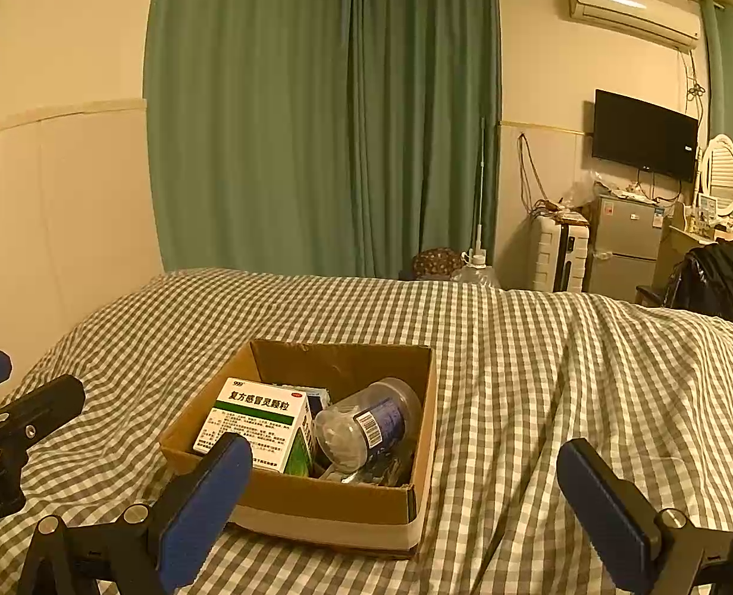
Input: So which is further, pixel column 466, row 496 or pixel column 352, row 296?
Output: pixel column 352, row 296
Input: nearer the camera? pixel column 450, row 509 or pixel column 433, row 161
Output: pixel column 450, row 509
Input: Compare pixel column 623, row 74 with pixel column 442, row 328: which one is closer to the camera?
Output: pixel column 442, row 328
Input: How far is pixel column 673, row 261 from me, looking through this camera? Report lengths in millimeters.
Output: approx. 1571mm
